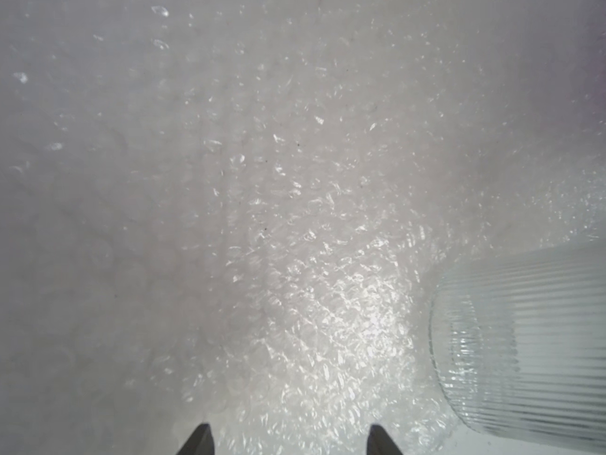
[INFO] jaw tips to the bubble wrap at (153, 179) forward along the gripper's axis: 48 millimetres.
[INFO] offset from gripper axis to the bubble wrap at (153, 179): Left: 39 millimetres / up: 58 millimetres.
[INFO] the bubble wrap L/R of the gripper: Left.
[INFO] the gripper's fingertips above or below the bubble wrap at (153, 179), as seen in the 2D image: Below.
